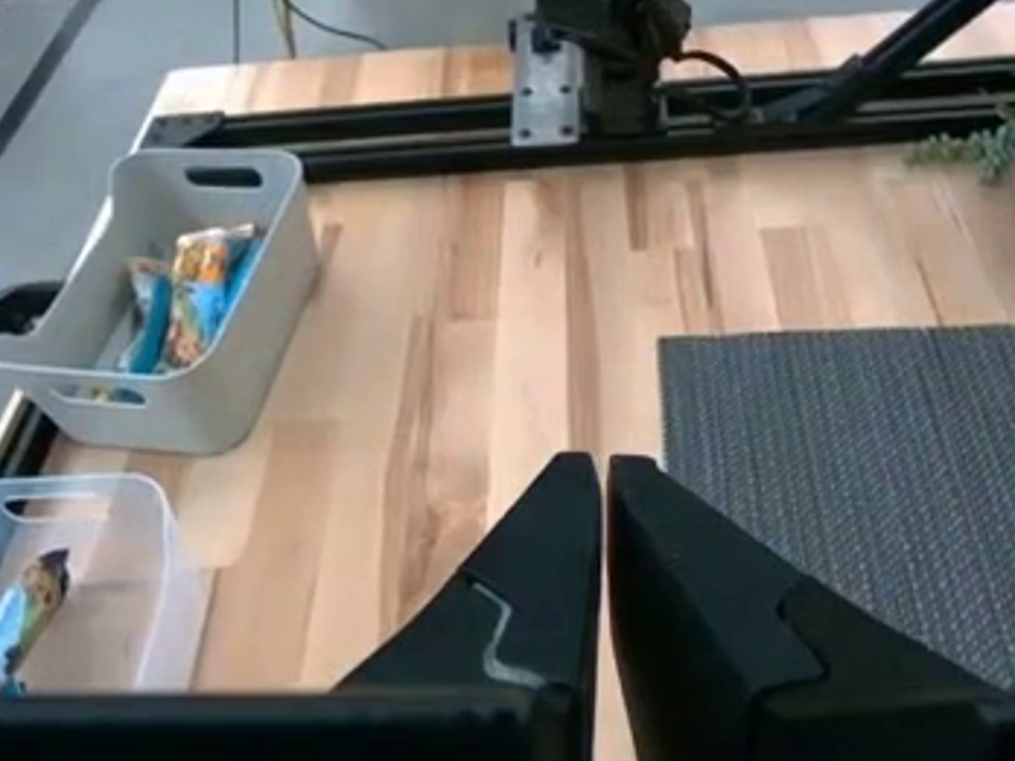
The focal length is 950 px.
> For this image, determine the depth of the white bin at (185, 190). Tell me briefly.
The white bin at (185, 190) appears at a camera distance of 0.655m.
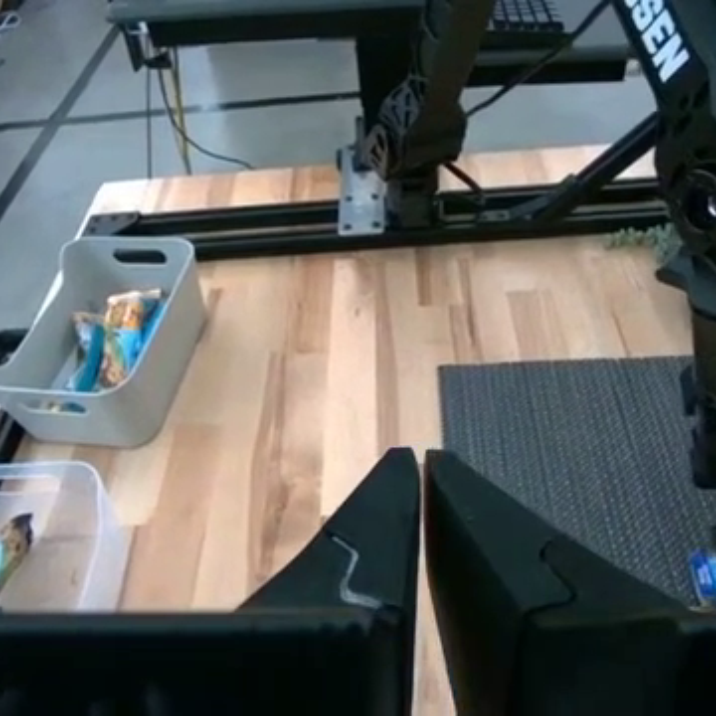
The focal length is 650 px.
> For this image, determine the depth of the white bin at (112, 418). Tell me briefly.
The white bin at (112, 418) appears at a camera distance of 0.518m.
